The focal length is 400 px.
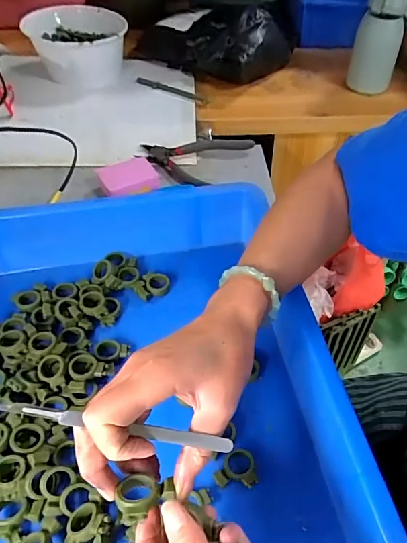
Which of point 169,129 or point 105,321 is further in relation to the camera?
point 169,129

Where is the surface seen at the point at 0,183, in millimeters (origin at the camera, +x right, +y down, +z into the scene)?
(-287, -115, 651)

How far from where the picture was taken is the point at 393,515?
225mm

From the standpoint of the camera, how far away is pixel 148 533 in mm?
240

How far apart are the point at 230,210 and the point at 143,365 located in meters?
0.294

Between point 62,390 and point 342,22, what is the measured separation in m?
0.941

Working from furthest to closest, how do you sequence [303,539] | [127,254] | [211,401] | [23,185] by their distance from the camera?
[23,185] → [127,254] → [303,539] → [211,401]

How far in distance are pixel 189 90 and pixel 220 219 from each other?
1.334 feet

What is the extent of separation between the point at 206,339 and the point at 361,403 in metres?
0.298

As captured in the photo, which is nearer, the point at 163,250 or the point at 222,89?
the point at 163,250

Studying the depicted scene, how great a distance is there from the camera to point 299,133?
771mm

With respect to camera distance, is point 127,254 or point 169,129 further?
point 169,129

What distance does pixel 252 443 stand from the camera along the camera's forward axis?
337mm

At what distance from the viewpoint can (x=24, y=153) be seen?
2.134 feet

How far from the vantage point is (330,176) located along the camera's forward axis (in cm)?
37.7

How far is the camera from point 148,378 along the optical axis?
0.763ft

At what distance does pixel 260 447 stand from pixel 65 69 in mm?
735

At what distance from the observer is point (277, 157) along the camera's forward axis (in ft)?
2.607

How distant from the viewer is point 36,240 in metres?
0.491

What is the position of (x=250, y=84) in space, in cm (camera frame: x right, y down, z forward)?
(9.5, -34.0, 83.7)

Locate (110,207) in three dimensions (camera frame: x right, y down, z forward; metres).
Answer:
(-0.099, -0.063, 0.477)

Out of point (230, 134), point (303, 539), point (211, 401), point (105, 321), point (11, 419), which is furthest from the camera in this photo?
point (230, 134)

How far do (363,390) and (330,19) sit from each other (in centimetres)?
80.9
